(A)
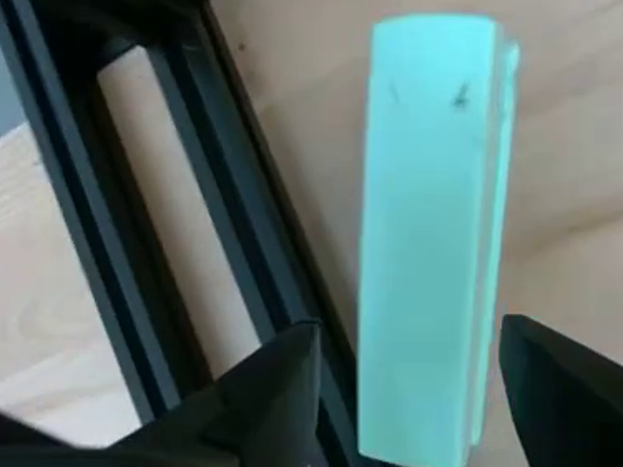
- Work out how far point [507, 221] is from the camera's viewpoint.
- It's 14.5 cm away.
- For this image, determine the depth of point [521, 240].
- Close to 14.4 cm.
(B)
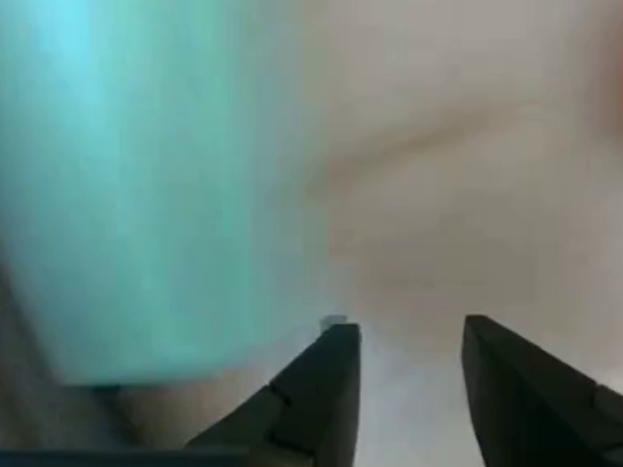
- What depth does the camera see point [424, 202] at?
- 10.7 cm from the camera.
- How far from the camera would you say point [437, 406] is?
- Looks like 11.0 cm.
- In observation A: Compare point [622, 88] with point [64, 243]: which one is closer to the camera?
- Point [622, 88].
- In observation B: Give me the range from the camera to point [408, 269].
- It's about 10.9 cm away.
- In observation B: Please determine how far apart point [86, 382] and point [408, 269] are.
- roughly 9.0 cm
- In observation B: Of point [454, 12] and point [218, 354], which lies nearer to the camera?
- That would be point [454, 12].
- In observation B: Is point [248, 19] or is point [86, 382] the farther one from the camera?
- My answer is point [86, 382].
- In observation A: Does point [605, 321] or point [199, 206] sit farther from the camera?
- Point [199, 206] is deeper.
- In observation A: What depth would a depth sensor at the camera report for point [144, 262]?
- The camera is 17.7 cm from point [144, 262].
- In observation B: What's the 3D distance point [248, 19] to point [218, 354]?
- The distance is about 7.7 cm.
